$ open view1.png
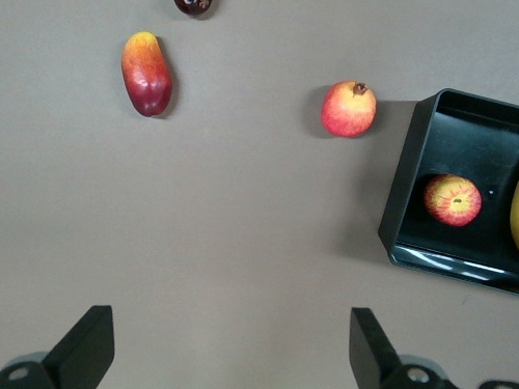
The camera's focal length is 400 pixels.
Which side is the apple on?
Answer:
Right.
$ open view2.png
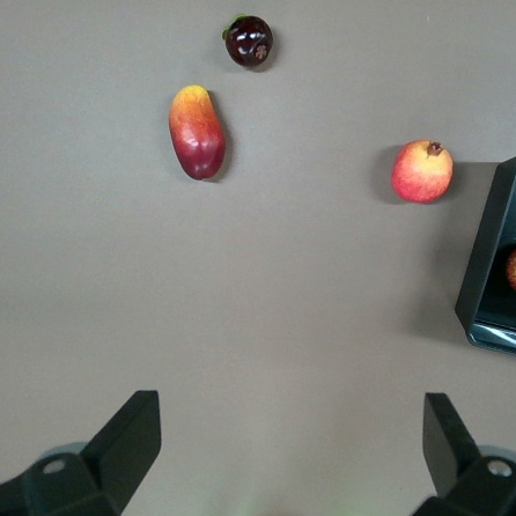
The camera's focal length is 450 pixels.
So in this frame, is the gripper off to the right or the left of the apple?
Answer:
Left.
